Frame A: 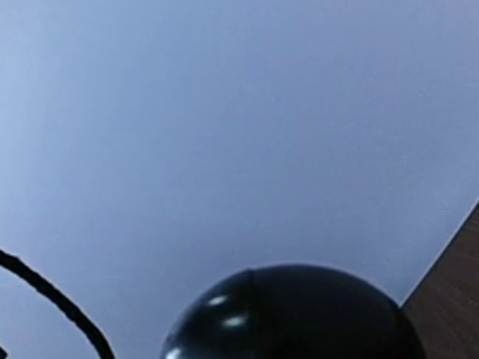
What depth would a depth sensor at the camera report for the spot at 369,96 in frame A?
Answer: Roughly 72.4 cm
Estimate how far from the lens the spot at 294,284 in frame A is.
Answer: Roughly 8.4 cm
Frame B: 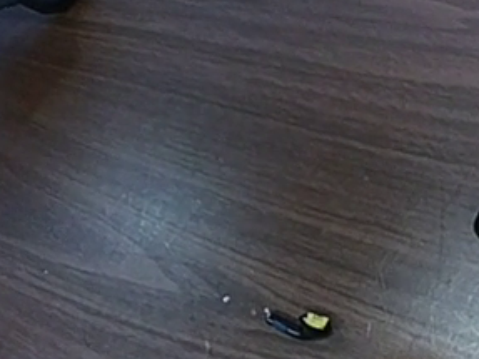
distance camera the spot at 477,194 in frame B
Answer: Roughly 25.2 cm
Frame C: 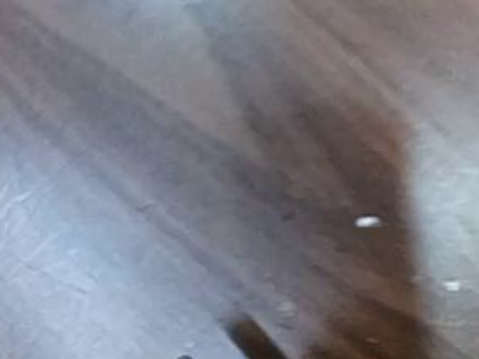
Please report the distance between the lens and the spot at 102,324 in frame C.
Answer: Roughly 12.8 cm
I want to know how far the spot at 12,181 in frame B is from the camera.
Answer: Roughly 35.8 cm
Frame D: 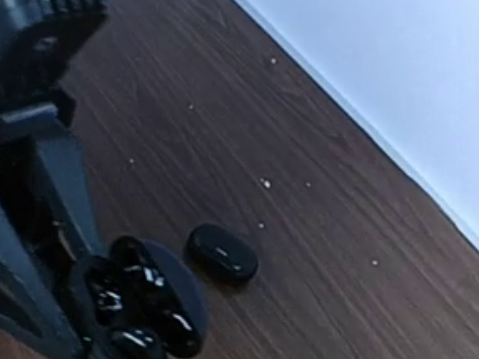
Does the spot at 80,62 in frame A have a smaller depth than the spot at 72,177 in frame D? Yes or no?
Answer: No
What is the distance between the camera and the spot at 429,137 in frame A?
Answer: Roughly 73.6 cm
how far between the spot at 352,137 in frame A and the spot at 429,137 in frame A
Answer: Roughly 11.0 cm
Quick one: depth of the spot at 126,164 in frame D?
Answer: Roughly 55.9 cm
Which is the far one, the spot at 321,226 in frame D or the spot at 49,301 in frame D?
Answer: The spot at 321,226 in frame D
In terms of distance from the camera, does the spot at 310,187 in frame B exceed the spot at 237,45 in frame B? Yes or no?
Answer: No
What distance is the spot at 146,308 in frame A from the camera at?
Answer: Roughly 71.2 cm
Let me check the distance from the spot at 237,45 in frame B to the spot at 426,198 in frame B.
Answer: Roughly 14.4 cm
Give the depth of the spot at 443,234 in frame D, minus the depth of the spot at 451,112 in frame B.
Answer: 34.9 cm
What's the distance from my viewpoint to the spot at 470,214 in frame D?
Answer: Roughly 64.9 cm
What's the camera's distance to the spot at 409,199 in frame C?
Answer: Roughly 11.1 cm
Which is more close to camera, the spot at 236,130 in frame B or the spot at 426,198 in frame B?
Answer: The spot at 426,198 in frame B
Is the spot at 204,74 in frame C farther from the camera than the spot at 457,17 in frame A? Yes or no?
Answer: No
